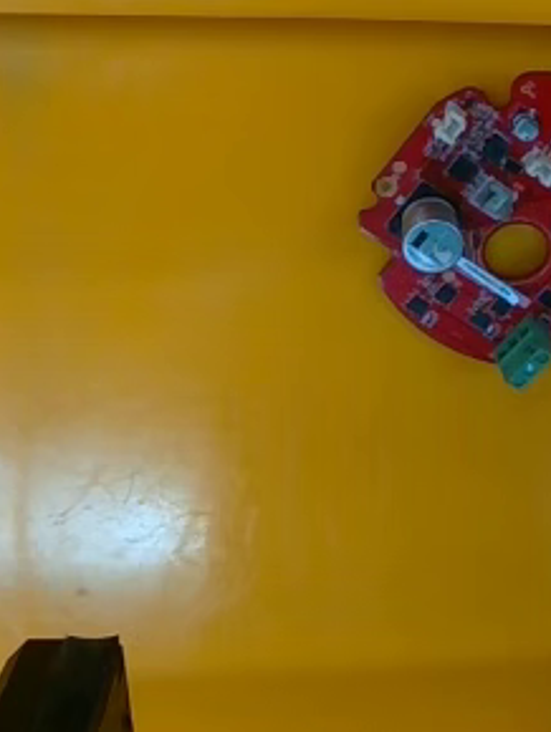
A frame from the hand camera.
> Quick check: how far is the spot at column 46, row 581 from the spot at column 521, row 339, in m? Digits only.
0.170
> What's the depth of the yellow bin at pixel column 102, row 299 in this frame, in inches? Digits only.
11.4
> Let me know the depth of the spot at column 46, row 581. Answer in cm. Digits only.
33.8
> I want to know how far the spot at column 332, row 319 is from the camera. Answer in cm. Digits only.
29.3
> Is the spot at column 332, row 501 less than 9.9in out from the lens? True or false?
False.
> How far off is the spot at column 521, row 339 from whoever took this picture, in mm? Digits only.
284
